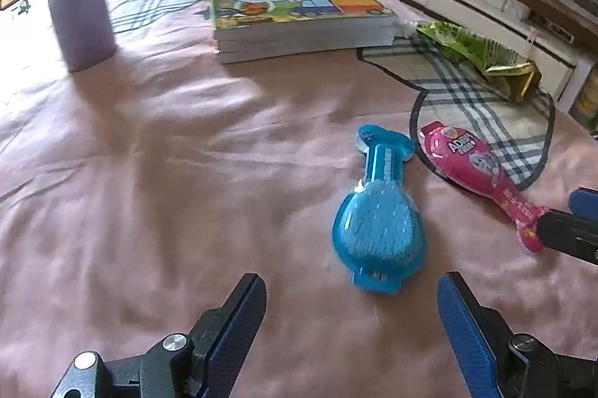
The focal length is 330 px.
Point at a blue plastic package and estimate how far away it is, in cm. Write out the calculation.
Position in the image: (378, 224)
Endpoints: (343, 200), (423, 222)
Size in the image = √((423 − 343)² + (222 − 200)²) = 83 px
True size ≈ 4.0 cm
Depth = focal length × true size ÷ size in the image = 330 × 4.0 ÷ 83 = 15.9 cm
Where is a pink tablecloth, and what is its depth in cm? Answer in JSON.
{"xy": [176, 173], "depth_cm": 16.9}
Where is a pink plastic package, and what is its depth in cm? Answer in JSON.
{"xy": [478, 176], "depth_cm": 18.3}
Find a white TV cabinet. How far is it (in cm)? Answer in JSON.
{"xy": [478, 0], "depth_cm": 98.1}
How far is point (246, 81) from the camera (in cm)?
22.6
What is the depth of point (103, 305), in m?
0.120
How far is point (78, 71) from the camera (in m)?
0.225
